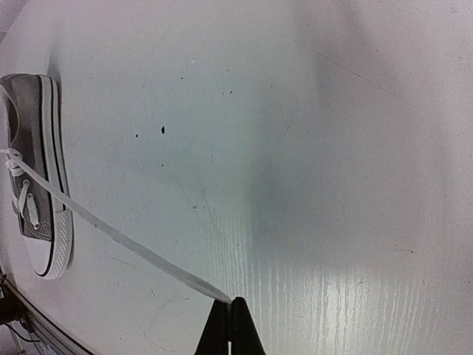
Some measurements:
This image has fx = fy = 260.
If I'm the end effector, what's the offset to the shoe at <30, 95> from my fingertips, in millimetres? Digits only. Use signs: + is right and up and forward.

-235, 74, 181

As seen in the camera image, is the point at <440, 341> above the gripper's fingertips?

no

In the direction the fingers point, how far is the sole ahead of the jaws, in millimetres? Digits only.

113

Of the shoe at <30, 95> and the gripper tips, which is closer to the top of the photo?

the shoe at <30, 95>

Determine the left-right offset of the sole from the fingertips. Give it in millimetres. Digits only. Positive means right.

-189

